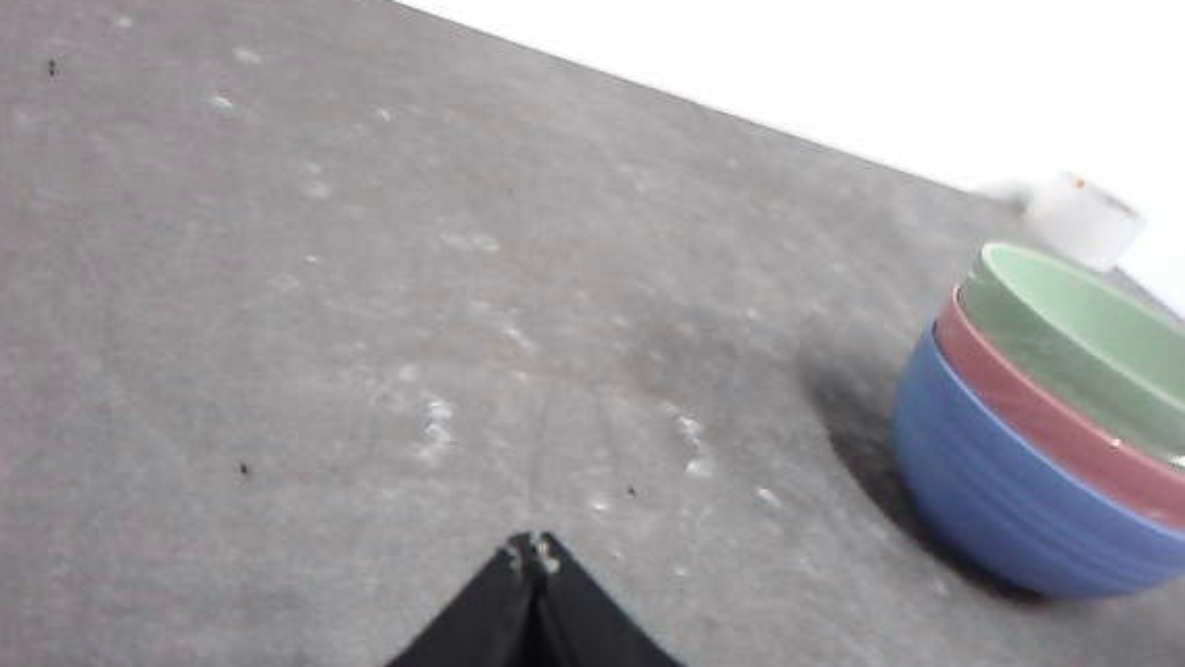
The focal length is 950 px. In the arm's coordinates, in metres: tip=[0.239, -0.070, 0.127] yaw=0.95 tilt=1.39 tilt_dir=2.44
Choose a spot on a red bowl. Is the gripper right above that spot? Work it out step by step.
Red bowl: pixel (1050, 419)
Spot straight below the gripper: below the picture
Error right in the picture ≈ 0.223 m
Error up in the picture ≈ 0.196 m
Picture right, in the arm's axes = (cos(yaw), sin(yaw)) = (cos(0.95), sin(0.95)) = (0.582, 0.813)
Picture up, in the arm's axes = (-sin(yaw), cos(yaw)) = (-0.813, 0.582)
Move = error right × picture right + error up × picture up = 0.223 × (0.582, 0.813) + 0.196 × (-0.813, 0.582) = (-0.030, 0.295) m
Goal = tip + move = (0.239, -0.070) + (-0.030, 0.295) = (0.209, 0.225) m
Length of the move = √((-0.030)² + 0.295²) = 0.297 m
Lined up (within 0.02 m)? 0.297 ≥ 0.02, so no
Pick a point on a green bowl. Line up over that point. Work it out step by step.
Green bowl: pixel (1098, 320)
Spot straight below the gripper: below the picture
Error right in the picture ≈ 0.302 m
Error up in the picture ≈ 0.305 m
Picture right, in the arm's axes = (cos(yaw), sin(yaw)) = (cos(0.95), sin(0.95)) = (0.582, 0.813)
Picture up, in the arm's axes = (-sin(yaw), cos(yaw)) = (-0.813, 0.582)
Move = error right × picture right + error up × picture up = 0.302 × (0.582, 0.813) + 0.305 × (-0.813, 0.582) = (-0.072, 0.423) m
Goal = tip + move = (0.239, -0.070) + (-0.072, 0.423) = (0.167, 0.353) m
Length of the move = √((-0.072)² + 0.423²) = 0.429 m
Already lined up (within 0.02 m)? 0.429 ≥ 0.02, so no
